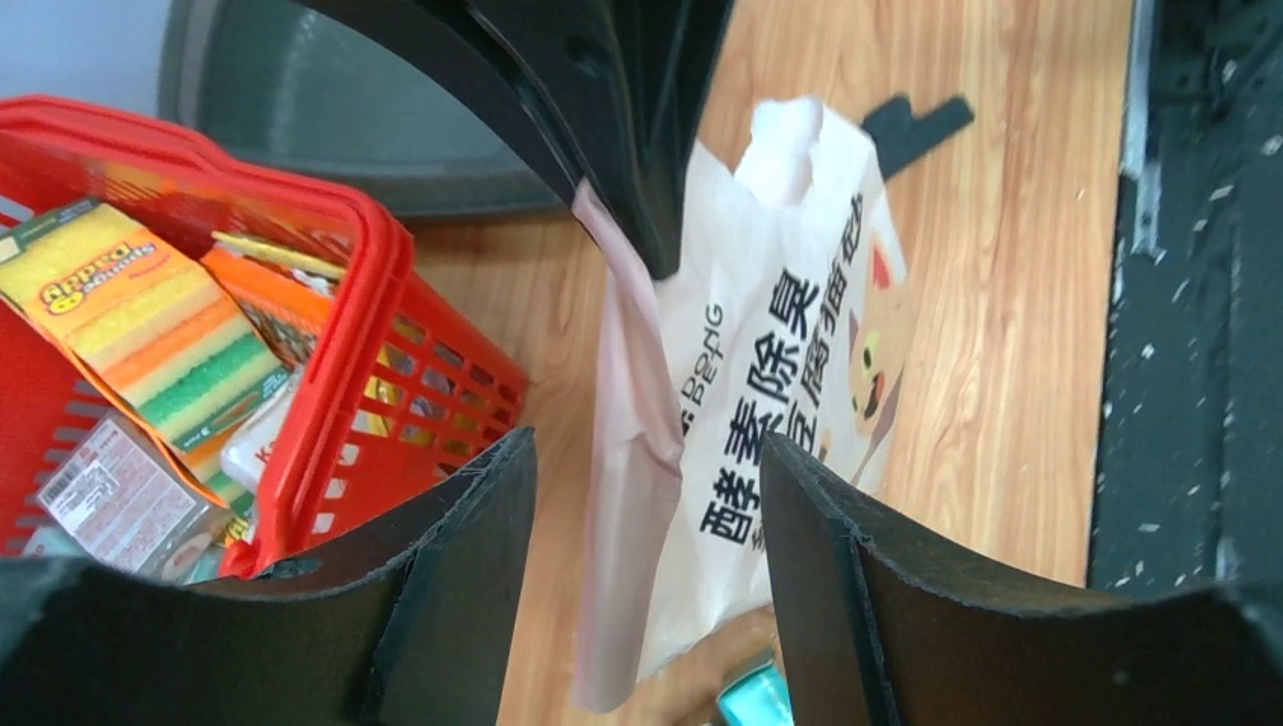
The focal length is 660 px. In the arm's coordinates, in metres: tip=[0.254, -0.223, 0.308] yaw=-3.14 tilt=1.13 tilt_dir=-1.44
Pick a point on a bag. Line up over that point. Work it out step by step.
Bag: at (755, 347)
Where the gripper would land: (647, 445)
Gap right in the picture: about 0.018 m
Gap up in the picture: about 0.042 m
Picture right, in the arm's axes = (cos(yaw), sin(yaw)) = (cos(-3.14), sin(-3.14)) = (-1.000, -0.002)
Picture up, in the arm's axes = (-sin(yaw), cos(yaw)) = (0.002, -1.000)
Move = gap right * picture right + gap up * picture up = 0.018 * (-1.000, -0.002) + 0.042 * (0.002, -1.000) = (-0.018, -0.042) m
New position = tip + move = (0.254, -0.223) + (-0.018, -0.042) = (0.236, -0.265) m
Length of the move = sqrt((-0.018)^2 + (-0.042)^2) = 0.046 m
Lined up already (within 0.02 m)? 0.046 >= 0.02, so no
